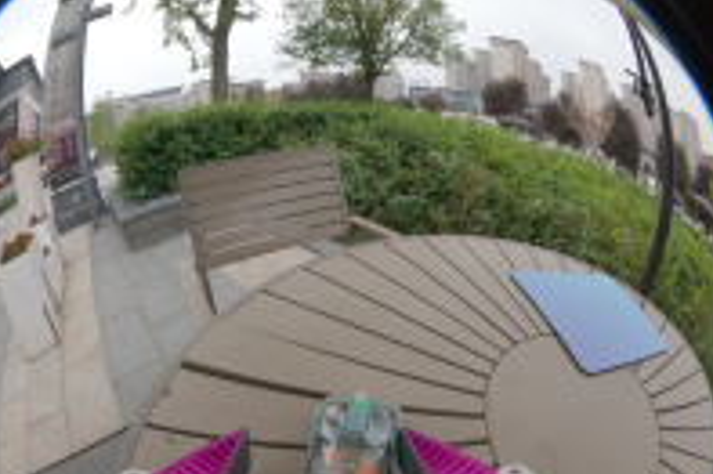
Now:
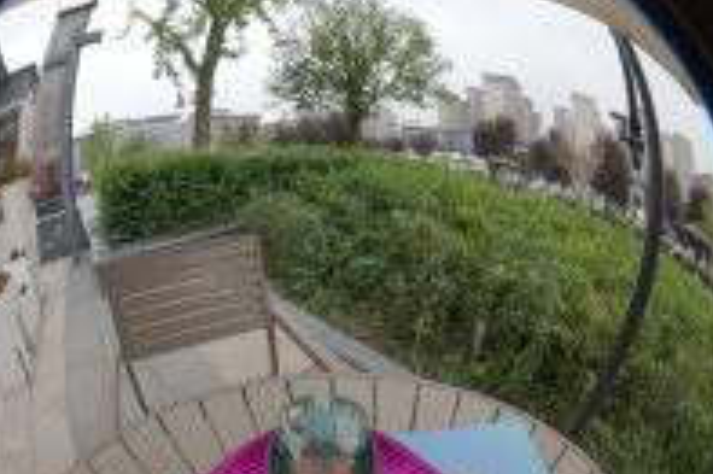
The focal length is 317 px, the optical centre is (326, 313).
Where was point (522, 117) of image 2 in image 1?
[531, 80]
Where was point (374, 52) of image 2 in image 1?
[386, 13]
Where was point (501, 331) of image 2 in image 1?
hidden
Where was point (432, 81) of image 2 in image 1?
[446, 40]
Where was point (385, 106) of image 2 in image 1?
[398, 65]
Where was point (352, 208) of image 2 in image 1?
[385, 152]
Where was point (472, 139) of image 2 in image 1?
[482, 99]
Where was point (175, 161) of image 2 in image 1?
[200, 114]
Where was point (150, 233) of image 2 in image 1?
[177, 187]
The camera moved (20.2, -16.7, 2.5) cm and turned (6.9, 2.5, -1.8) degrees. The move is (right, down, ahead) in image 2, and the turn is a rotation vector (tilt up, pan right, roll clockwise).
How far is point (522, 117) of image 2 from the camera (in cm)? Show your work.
Match in image 1: (531, 80)
Lens distortion: too large to triangulate
Depth ≈ 390.2 cm
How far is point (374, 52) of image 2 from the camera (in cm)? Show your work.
Match in image 1: (386, 13)
Lens distortion: too large to triangulate
Depth ≈ 414.7 cm
